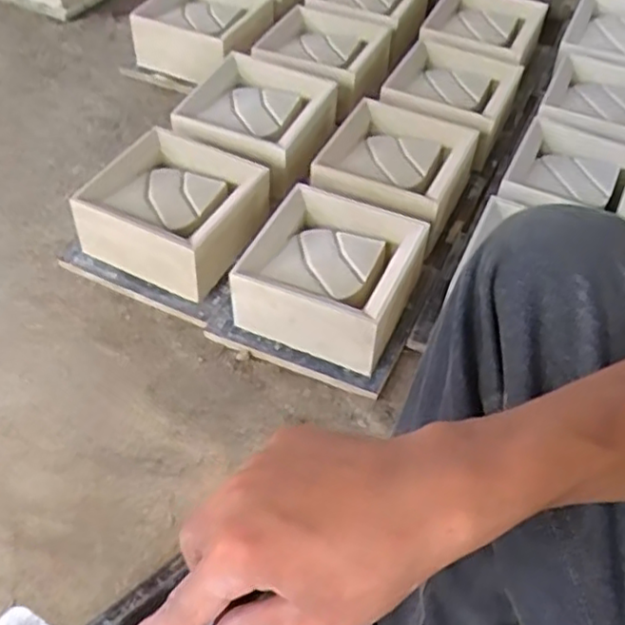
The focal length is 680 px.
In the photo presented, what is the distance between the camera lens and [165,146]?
1.017m

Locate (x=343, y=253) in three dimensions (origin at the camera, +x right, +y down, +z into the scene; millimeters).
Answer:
(41, -77, 899)

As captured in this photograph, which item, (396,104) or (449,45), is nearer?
(396,104)

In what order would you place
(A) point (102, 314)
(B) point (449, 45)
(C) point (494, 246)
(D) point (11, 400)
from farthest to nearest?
(B) point (449, 45)
(A) point (102, 314)
(D) point (11, 400)
(C) point (494, 246)

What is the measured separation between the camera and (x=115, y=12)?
146.7 cm

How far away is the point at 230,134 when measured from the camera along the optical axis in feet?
3.382

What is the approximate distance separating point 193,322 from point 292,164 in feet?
0.912

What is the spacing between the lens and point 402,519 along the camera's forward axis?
10.08 inches

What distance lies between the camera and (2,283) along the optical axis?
3.111 feet

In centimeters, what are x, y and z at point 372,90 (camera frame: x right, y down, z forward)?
(10.2, -37.6, 116.8)

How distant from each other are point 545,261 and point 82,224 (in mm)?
720

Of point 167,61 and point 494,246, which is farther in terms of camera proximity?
point 167,61

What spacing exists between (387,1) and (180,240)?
71.8 centimetres

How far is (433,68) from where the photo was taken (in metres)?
1.200

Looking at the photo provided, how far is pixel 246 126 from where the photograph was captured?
106.3cm

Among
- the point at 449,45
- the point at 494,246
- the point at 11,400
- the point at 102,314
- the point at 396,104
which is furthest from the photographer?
the point at 449,45

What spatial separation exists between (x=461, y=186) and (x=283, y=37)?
43.1 centimetres

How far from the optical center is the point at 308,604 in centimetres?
26.2

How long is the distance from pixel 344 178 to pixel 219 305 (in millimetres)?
262

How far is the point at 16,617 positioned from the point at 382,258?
65.3cm

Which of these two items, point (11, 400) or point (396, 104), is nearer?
point (11, 400)

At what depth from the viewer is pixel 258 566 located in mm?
257

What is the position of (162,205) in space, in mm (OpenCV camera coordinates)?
(-206, -146, 943)
